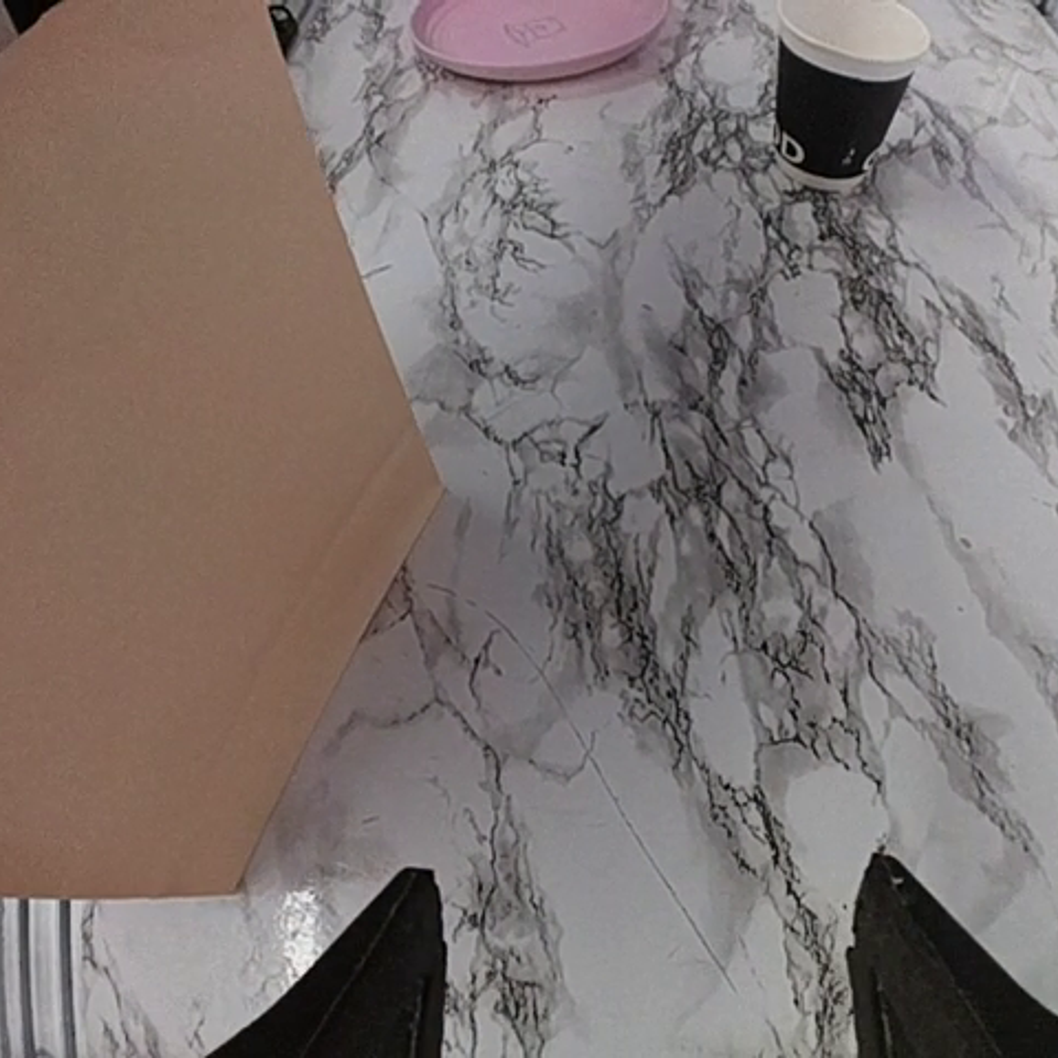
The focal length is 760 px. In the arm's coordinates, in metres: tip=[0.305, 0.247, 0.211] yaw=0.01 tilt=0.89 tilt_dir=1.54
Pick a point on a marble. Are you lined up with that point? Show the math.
Marble: at (882, 516)
Going straight down, the gripper lands at: (625, 876)
Error right in the picture ≈ 0.121 m
Error up in the picture ≈ 0.154 m
Picture right, in the arm's axes = (cos(yaw), sin(yaw)) = (cos(0.01), sin(0.01)) = (1.000, 0.010)
Picture up, in the arm's axes = (-sin(yaw), cos(yaw)) = (-0.010, 1.000)
Move = error right × picture right + error up × picture up = 0.121 × (1.000, 0.010) + 0.154 × (-0.010, 1.000) = (0.119, 0.155) m
Target = tip + move = (0.305, 0.247) + (0.119, 0.155) = (0.424, 0.402) m
Length of the move = √(0.119² + 0.155²) = 0.195 m
Lined up (within 0.02 m)? 0.195 ≥ 0.02, so no
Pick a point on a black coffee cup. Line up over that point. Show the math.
Black coffee cup: at (847, 56)
Going straight down, the gripper lands at: (625, 876)
Error right in the picture ≈ 0.114 m
Error up in the picture ≈ 0.366 m
Picture right, in the arm's axes = (cos(yaw), sin(yaw)) = (cos(0.01), sin(0.01)) = (1.000, 0.010)
Picture up, in the arm's axes = (-sin(yaw), cos(yaw)) = (-0.010, 1.000)
Move = error right × picture right + error up × picture up = 0.114 × (1.000, 0.010) + 0.366 × (-0.010, 1.000) = (0.110, 0.367) m
Target = tip + move = (0.305, 0.247) + (0.110, 0.367) = (0.415, 0.614) m
Length of the move = √(0.110² + 0.367²) = 0.383 m
Already lined up (within 0.02 m)? 0.383 ≥ 0.02, so no
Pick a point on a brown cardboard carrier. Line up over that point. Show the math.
Brown cardboard carrier: at (197, 483)
Going straight down, the gripper lands at: (625, 876)
Error right in the picture ≈ -0.114 m
Error up in the picture ≈ 0.093 m
Picture right, in the arm's axes = (cos(yaw), sin(yaw)) = (cos(0.01), sin(0.01)) = (1.000, 0.010)
Picture up, in the arm's axes = (-sin(yaw), cos(yaw)) = (-0.010, 1.000)
Move = error right × picture right + error up × picture up = -0.114 × (1.000, 0.010) + 0.093 × (-0.010, 1.000) = (-0.115, 0.092) m
Target = tip + move = (0.305, 0.247) + (-0.115, 0.092) = (0.190, 0.339) m
Length of the move = √((-0.115)² + 0.092²) = 0.147 m
Already lined up (within 0.02 m)? 0.147 ≥ 0.02, so no
